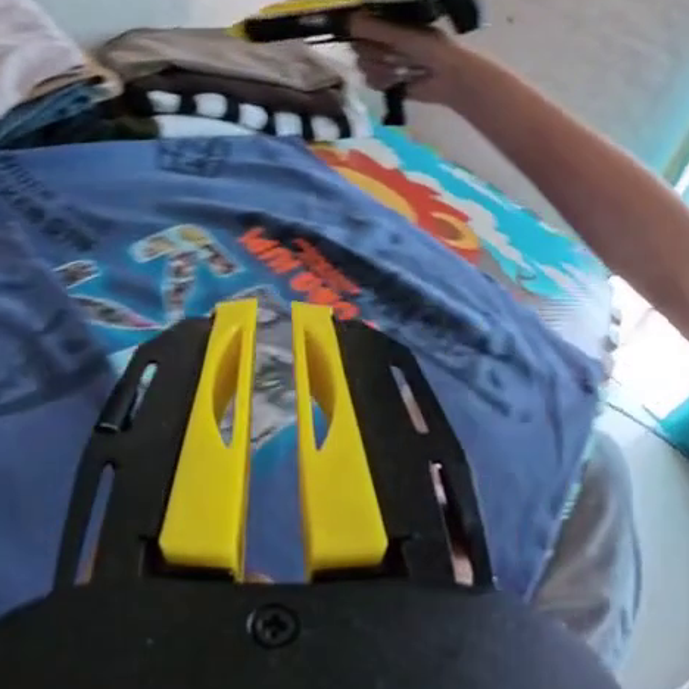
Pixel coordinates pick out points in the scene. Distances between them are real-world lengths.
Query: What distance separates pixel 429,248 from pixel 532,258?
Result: 24.1 cm
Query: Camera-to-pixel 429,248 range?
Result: 54.8 cm
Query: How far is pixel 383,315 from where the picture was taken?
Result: 43.4 cm
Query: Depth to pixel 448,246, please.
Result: 59.0 cm
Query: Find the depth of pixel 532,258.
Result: 67.0 cm
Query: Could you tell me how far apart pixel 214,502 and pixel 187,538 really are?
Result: 0.8 cm
